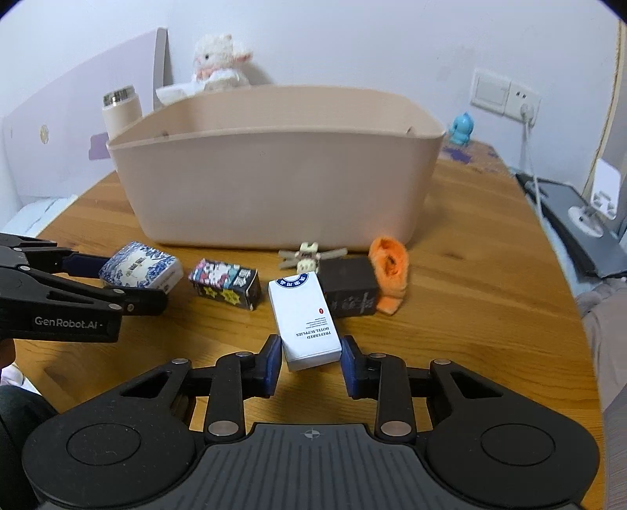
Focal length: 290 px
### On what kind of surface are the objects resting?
The objects are resting on a brown wooden tabletop.

### What distance separates the spot seen at (139, 269) from the camera (centimeters)? Answer in a sentence.
Relative to the camera, the spot seen at (139, 269) sits at a depth of 19.1 centimeters.

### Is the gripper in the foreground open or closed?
The gripper is partly open, with a gap between its two jaws.

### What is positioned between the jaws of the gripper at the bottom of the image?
A small white box with dark printed text is positioned between the jaws.

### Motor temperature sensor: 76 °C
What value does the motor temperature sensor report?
The motor temperature sensor reports 76 °C.

